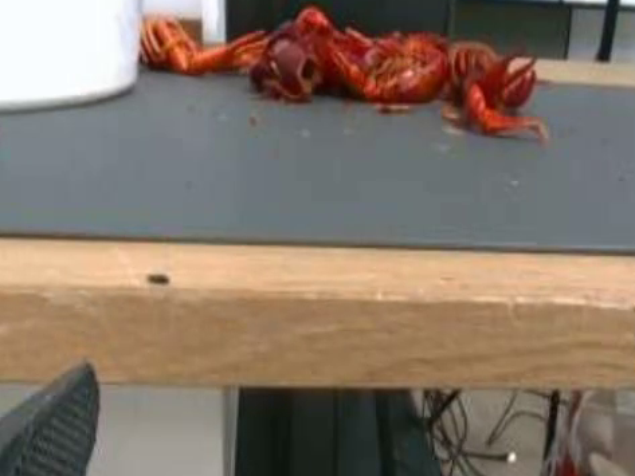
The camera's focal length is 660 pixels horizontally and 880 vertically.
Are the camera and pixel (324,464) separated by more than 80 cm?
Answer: yes
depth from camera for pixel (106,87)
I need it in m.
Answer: roughly 0.387 m
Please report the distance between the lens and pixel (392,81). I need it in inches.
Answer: roughly 17.2 in
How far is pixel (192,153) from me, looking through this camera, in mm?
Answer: roughly 287 mm
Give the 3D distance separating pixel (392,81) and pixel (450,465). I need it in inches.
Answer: roughly 45.5 in
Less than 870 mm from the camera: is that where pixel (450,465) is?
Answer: no
